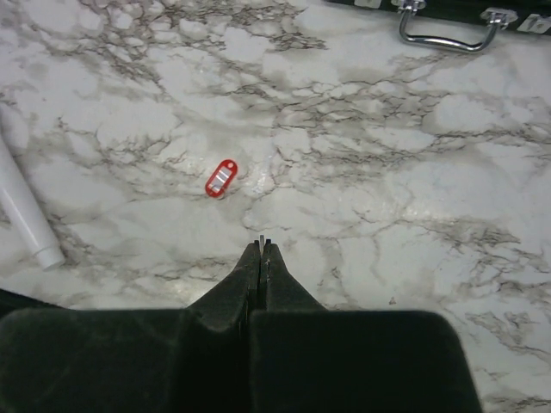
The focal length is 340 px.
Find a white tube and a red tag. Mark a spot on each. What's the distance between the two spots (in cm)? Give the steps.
White tube: pixel (18, 201), depth ~ 38.5 cm
Red tag: pixel (225, 174), depth ~ 39.6 cm
Gap in the image plane ~ 23.9 cm
Depth gap = 39.6 - 38.5 = 1.1 cm
Total distance = sqrt(gap in the image plane**2 + depth gap**2) = sqrt(23.9**2 + 1.1**2) = 23.9 cm
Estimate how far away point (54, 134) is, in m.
0.417
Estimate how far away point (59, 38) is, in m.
0.427
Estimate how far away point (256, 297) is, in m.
0.092
